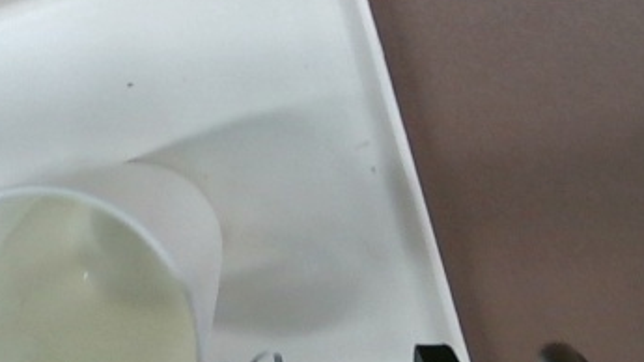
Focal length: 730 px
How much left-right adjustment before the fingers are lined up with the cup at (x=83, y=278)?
4.6 cm to the left.
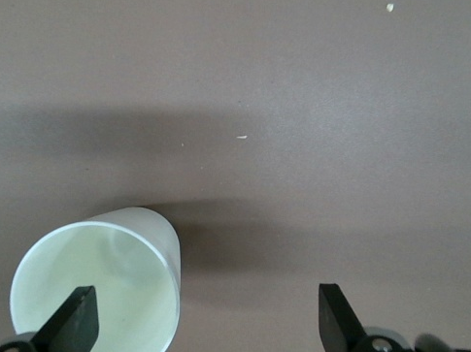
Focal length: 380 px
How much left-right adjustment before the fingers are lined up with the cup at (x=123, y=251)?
6.0 cm to the left.
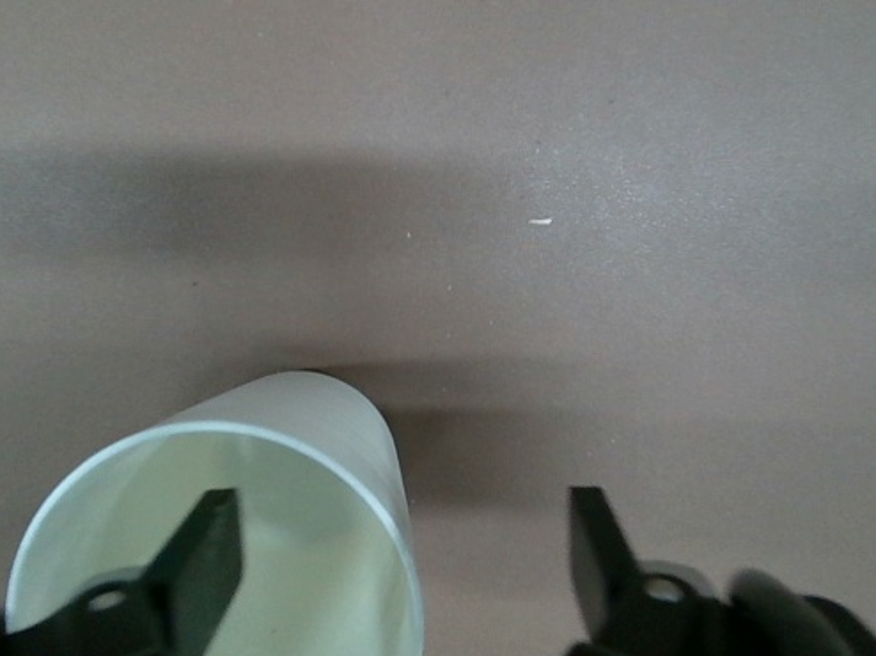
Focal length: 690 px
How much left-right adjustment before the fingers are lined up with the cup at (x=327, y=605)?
2.1 cm to the left.
